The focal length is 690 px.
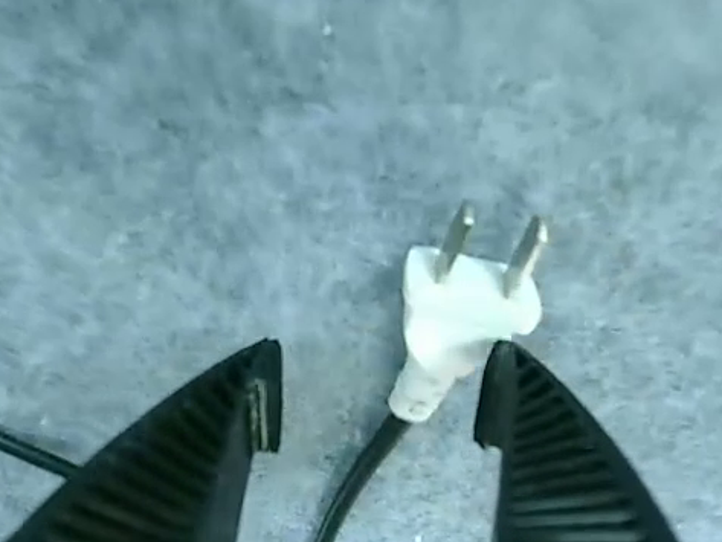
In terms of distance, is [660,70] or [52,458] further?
[52,458]

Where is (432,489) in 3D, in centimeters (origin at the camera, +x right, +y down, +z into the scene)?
(1.7, 5.2, 16.8)

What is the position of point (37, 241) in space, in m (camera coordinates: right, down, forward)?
(-0.062, -0.006, 0.129)

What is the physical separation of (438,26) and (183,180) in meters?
0.050

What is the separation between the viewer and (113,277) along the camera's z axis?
13.3 cm

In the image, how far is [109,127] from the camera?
11.3 cm

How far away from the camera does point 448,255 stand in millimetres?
125

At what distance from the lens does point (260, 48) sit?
0.104m

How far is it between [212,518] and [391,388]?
6.3cm

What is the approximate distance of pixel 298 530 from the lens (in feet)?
0.603

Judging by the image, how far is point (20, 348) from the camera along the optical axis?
148mm

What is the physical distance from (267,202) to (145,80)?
0.094ft

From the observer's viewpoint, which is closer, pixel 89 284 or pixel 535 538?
pixel 535 538

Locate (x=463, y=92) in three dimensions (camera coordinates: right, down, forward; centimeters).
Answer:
(1.6, -2.8, 10.7)

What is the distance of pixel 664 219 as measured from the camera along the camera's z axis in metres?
0.118

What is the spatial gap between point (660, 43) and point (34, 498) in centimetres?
18.2

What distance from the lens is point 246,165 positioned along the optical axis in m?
0.116

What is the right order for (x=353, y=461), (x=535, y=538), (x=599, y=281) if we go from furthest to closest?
(x=353, y=461) > (x=599, y=281) > (x=535, y=538)

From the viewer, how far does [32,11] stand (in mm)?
102

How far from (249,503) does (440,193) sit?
103 mm

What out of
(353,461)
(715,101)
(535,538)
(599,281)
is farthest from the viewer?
(353,461)

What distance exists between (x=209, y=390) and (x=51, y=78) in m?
0.056
